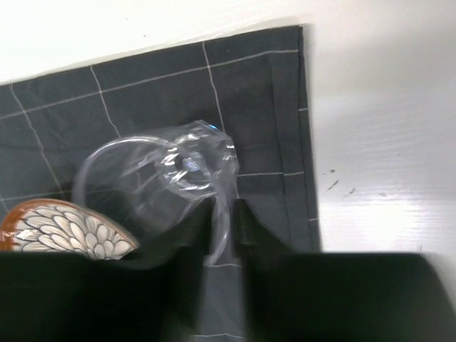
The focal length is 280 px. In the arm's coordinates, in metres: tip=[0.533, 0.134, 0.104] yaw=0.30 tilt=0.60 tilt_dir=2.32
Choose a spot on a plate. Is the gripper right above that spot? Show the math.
Plate: pixel (64, 228)
Spot straight below the gripper: (256, 162)
Offset right in the picture ~ -0.208 m
Offset up in the picture ~ -0.093 m
Picture right, in the arm's axes = (cos(yaw), sin(yaw)) = (cos(0.30), sin(0.30)) = (0.955, 0.296)
Picture up, in the arm's axes = (-sin(yaw), cos(yaw)) = (-0.296, 0.955)
Move = offset right * picture right + offset up * picture up = -0.208 * (0.955, 0.296) + (-0.093) * (-0.296, 0.955) = (-0.171, -0.150) m
Goal = tip + move = (0.533, 0.134) + (-0.171, -0.150) = (0.362, -0.016) m
Length of the move = sqrt((-0.171)**2 + (-0.150)**2) = 0.227 m
Lined up (within 0.02 m)? 0.227 >= 0.02, so no
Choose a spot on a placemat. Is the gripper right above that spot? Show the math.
Placemat: pixel (256, 92)
Spot straight below the gripper: (256, 162)
Offset right in the picture ~ -0.001 m
Offset up in the picture ~ 0.052 m
Picture right, in the arm's axes = (cos(yaw), sin(yaw)) = (cos(0.30), sin(0.30)) = (0.955, 0.296)
Picture up, in the arm's axes = (-sin(yaw), cos(yaw)) = (-0.296, 0.955)
Move = offset right * picture right + offset up * picture up = -0.001 * (0.955, 0.296) + 0.052 * (-0.296, 0.955) = (-0.016, 0.049) m
Goal = tip + move = (0.533, 0.134) + (-0.016, 0.049) = (0.517, 0.183) m
Length of the move = sqrt((-0.016)**2 + 0.049**2) = 0.052 m
Lined up (within 0.02 m)? 0.052 >= 0.02, so no
